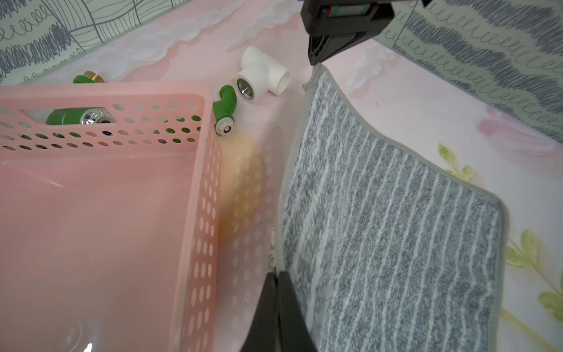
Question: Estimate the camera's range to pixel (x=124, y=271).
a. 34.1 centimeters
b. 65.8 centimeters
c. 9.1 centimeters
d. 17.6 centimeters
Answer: d.

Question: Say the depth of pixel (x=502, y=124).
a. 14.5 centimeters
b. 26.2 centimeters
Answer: b.

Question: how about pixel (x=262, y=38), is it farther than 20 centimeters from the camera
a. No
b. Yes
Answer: b.

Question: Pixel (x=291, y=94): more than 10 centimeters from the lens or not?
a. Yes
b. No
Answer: a.

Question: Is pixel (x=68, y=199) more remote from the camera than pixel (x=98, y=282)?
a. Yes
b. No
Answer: a.

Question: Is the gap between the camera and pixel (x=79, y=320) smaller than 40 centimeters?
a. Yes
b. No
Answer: a.

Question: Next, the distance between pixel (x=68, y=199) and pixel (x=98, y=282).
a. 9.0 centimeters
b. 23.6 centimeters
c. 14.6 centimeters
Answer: a.

